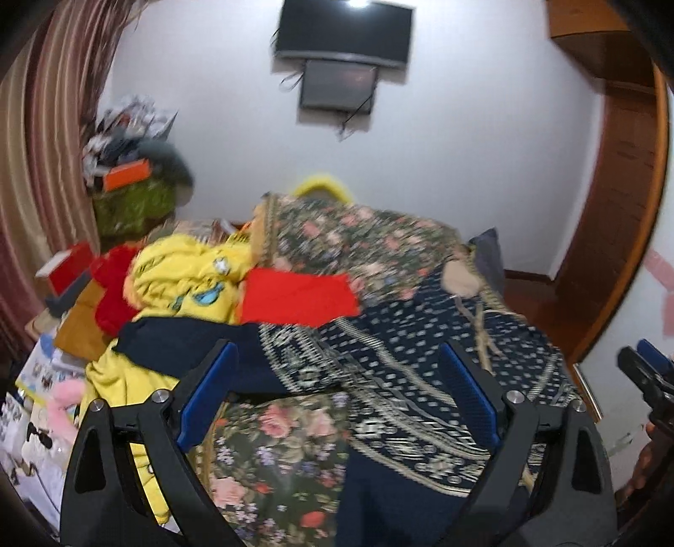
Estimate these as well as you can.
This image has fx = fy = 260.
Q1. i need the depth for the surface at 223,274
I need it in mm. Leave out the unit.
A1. 501

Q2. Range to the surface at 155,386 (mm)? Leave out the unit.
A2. 295

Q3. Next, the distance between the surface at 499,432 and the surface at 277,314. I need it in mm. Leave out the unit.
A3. 446

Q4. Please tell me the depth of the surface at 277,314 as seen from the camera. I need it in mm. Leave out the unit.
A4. 473

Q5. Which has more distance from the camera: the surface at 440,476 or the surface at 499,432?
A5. surface at 440,476

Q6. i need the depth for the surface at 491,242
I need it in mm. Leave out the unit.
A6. 1493

